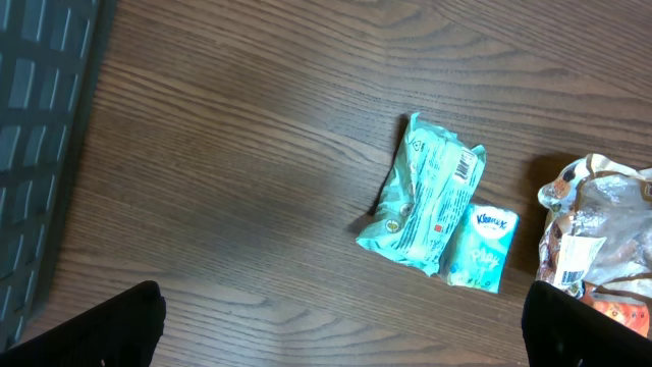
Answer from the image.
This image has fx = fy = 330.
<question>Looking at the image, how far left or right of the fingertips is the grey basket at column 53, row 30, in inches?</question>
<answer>6.2 inches left</answer>
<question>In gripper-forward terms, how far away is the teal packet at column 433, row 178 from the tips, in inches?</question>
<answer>~7.0 inches</answer>
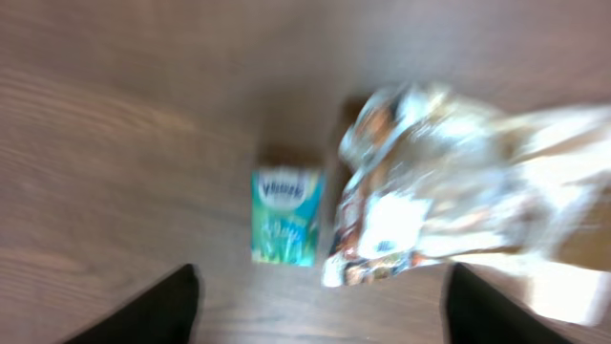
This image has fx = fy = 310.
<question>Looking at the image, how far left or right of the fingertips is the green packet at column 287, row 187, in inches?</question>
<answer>0.5 inches left</answer>
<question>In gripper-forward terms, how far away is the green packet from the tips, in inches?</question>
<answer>~4.9 inches</answer>
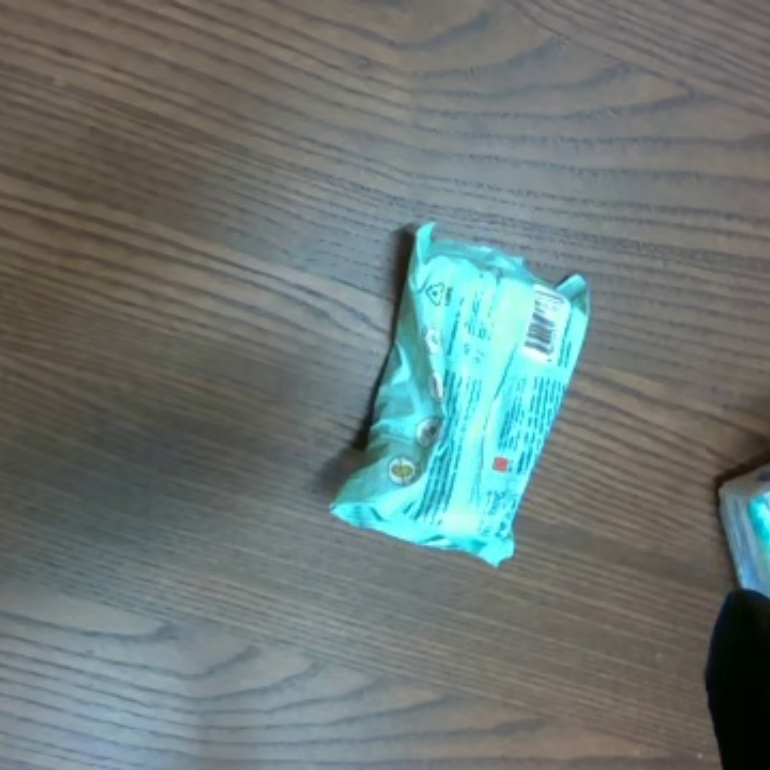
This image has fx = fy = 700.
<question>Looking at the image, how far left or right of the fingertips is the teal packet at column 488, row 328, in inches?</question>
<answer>2.9 inches right</answer>
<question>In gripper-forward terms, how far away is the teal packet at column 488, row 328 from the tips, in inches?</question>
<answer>~7.1 inches</answer>
